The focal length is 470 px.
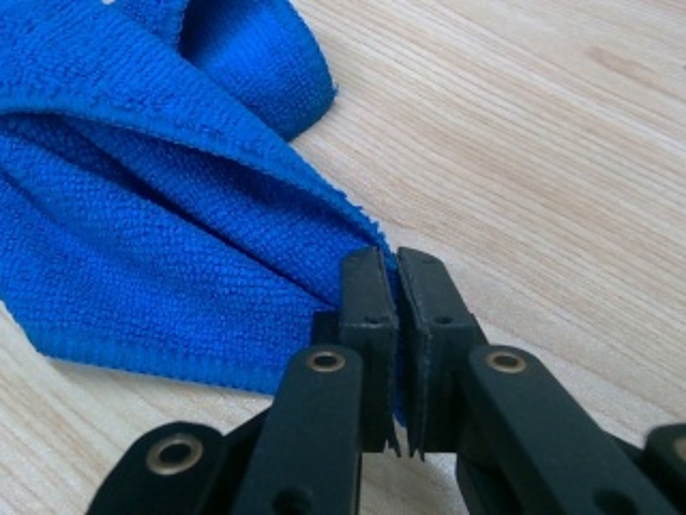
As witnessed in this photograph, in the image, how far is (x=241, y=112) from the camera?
0.315 feet

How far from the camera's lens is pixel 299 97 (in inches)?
5.33

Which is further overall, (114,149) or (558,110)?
(558,110)

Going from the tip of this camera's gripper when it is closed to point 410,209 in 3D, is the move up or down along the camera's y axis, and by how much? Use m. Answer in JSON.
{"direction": "up", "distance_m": 0.020}

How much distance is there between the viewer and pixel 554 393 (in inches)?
2.39

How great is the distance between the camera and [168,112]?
0.090m

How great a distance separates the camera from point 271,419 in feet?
0.187

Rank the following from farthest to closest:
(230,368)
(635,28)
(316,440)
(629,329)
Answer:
(635,28) → (629,329) → (230,368) → (316,440)

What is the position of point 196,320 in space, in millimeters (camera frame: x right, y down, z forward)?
(-29, 12, 91)

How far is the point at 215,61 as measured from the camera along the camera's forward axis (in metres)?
0.116

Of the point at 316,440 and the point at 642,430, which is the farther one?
the point at 642,430

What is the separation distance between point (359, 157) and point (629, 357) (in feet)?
0.285

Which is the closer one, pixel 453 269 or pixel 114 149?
pixel 114 149

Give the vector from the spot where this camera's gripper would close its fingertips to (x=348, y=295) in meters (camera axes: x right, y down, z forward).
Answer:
(-0.009, 0.000, -0.031)

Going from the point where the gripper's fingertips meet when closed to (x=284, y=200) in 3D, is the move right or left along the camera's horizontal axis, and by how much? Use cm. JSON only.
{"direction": "left", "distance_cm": 2.2}

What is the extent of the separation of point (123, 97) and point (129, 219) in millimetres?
24

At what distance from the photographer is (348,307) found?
78mm

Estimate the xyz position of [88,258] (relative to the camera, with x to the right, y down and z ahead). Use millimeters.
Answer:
(-52, 0, 95)

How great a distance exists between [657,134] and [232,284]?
0.132 metres

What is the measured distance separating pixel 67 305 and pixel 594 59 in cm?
16.9

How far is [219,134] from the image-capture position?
91 mm

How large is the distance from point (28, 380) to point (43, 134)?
5.8 centimetres

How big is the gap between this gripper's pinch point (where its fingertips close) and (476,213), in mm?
36

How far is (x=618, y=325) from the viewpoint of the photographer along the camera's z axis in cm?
11.3

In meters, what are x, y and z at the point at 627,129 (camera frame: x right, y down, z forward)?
(0.086, -0.039, 0.139)

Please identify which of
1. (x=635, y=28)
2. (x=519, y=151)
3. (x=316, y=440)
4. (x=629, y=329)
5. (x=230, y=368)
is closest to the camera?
(x=316, y=440)

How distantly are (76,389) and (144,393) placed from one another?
0.020m
